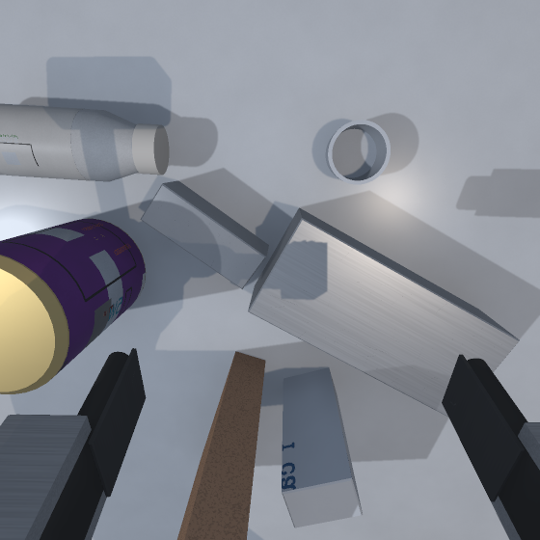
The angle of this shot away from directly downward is 16°.
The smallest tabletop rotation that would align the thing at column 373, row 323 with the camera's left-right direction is 29°.
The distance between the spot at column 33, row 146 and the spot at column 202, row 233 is 108 mm.
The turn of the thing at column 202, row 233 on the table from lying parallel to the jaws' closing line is 34°.
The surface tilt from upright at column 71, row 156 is 71°.
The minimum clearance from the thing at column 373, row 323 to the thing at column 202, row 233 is 5 mm.
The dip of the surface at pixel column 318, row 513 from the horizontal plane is 0°.
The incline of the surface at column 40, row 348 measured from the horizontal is 0°.
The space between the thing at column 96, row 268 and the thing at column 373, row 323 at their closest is 80 mm.
